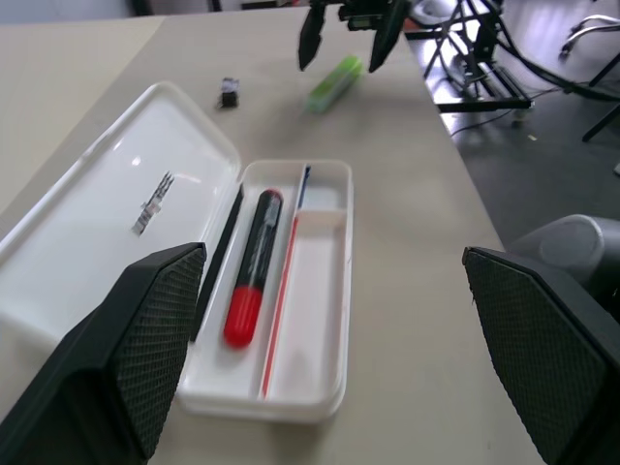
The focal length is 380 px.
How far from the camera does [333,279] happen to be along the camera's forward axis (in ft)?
0.79

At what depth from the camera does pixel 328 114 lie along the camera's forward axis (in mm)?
387

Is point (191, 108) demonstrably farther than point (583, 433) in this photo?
Yes

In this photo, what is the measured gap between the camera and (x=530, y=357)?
72mm

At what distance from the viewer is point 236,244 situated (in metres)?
0.27

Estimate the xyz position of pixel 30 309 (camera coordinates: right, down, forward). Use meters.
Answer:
(-0.114, 0.031, 0.154)

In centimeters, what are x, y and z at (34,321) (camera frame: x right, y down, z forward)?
(-11.2, 3.6, 15.3)

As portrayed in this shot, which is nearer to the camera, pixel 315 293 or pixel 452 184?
pixel 315 293

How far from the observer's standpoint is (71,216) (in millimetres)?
182

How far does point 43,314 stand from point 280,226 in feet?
0.51

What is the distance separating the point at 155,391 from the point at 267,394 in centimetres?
13.0

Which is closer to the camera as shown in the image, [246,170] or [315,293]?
[315,293]

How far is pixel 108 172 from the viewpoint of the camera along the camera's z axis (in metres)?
0.21

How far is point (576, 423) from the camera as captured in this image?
0.201 feet

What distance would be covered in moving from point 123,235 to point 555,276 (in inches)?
7.61

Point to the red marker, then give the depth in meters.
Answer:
[250, 282], 0.232 meters

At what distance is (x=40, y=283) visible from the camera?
0.528 ft

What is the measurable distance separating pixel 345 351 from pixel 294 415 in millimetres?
41
